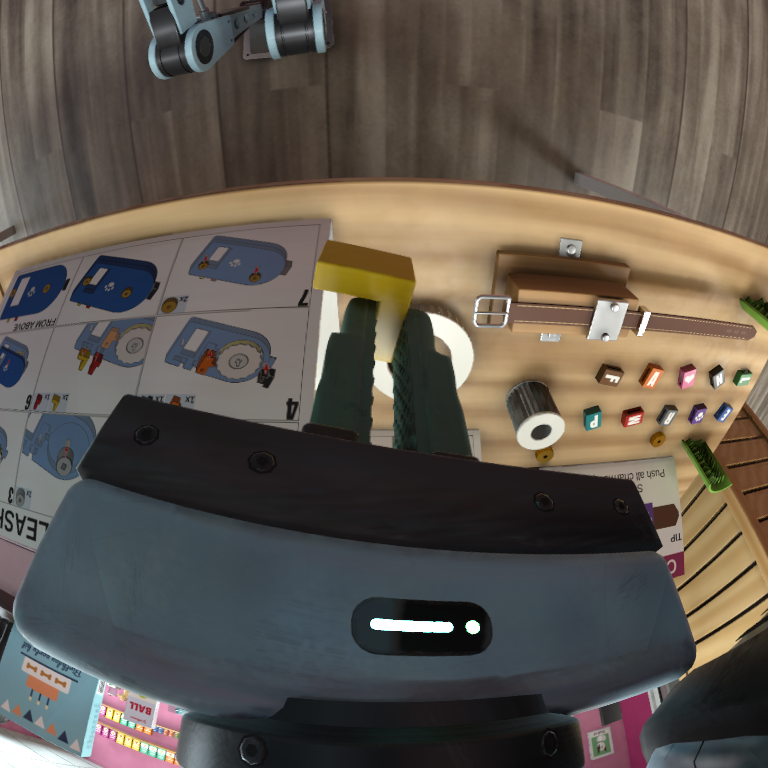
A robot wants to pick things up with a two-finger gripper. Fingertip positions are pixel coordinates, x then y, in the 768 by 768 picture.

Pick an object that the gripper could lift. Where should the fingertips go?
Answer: [[503, 426], [564, 400]]

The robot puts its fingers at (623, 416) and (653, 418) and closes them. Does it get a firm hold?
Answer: No

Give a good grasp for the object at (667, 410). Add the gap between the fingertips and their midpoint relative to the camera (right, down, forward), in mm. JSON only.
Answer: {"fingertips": [[649, 414], [682, 411]], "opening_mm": 68, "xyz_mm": [408, 42, 459]}

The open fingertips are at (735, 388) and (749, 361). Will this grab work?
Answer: Yes

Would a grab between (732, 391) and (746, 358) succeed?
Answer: Yes

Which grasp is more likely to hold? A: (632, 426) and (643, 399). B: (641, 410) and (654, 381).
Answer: A

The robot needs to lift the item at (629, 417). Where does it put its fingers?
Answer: [[617, 428], [644, 400]]

